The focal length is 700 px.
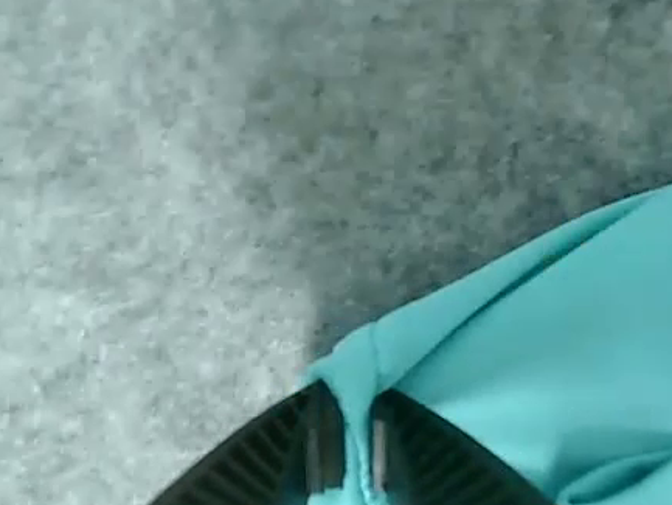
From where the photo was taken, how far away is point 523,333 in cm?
12.2

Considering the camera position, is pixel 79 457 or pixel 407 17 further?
pixel 79 457

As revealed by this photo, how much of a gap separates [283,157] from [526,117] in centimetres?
4.5

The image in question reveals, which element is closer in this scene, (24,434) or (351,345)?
(351,345)

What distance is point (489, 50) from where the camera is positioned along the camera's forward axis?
0.403 feet

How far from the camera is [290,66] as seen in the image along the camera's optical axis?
0.415 ft

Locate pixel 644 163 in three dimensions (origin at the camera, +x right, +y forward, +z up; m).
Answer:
(0.057, 0.126, 0.016)

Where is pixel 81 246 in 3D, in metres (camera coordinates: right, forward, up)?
(-0.048, 0.139, 0.001)

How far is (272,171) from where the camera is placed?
13.2 centimetres

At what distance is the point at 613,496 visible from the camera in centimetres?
12.5

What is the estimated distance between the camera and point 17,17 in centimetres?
12.8

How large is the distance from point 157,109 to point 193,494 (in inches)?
2.69

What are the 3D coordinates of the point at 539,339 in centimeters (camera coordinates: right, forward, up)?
(3.6, 12.2, -1.5)

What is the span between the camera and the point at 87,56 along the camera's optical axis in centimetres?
12.9

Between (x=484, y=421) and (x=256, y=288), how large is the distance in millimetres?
51

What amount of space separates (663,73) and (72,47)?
0.10m

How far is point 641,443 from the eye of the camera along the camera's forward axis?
12.4 centimetres

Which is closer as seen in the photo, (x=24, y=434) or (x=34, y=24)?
(x=34, y=24)

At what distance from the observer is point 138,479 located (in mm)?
152
